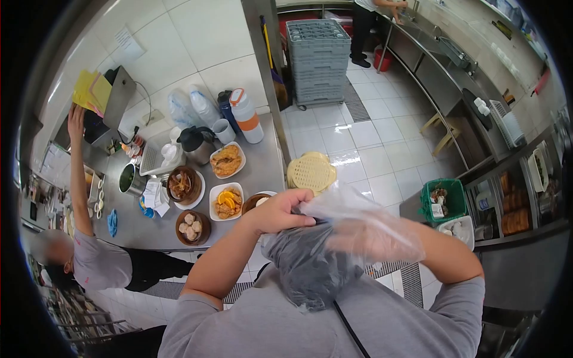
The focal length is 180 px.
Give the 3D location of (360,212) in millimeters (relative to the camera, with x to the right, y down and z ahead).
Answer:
(105, 58, 282)

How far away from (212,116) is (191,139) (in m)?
0.14

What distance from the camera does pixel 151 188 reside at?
0.69 metres

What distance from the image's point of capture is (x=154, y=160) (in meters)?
0.81

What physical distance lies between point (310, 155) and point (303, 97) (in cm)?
80.0

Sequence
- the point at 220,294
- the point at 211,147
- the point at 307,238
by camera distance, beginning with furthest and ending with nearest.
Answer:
the point at 211,147, the point at 220,294, the point at 307,238

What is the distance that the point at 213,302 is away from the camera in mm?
301

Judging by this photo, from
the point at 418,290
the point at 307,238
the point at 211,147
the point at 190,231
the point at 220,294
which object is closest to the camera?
the point at 307,238

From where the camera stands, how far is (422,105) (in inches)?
65.67

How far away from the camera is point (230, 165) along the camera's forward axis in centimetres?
72.0

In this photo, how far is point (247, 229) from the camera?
34.6 centimetres

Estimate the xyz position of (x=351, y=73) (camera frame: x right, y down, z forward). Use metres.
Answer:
(0.748, -1.387, 2.104)

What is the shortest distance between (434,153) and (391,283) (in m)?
1.40

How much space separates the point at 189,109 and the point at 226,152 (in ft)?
0.85

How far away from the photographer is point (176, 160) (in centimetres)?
70.6

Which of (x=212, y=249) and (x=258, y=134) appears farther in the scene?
(x=258, y=134)

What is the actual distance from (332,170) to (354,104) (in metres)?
1.15

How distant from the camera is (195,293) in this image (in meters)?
0.30

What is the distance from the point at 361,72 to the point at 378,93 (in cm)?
45.8

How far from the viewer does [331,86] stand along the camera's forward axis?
5.522 ft

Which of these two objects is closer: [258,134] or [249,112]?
[249,112]

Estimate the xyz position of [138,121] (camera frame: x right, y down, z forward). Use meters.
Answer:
(-0.807, -0.283, 0.654)

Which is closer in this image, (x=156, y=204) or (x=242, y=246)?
(x=242, y=246)
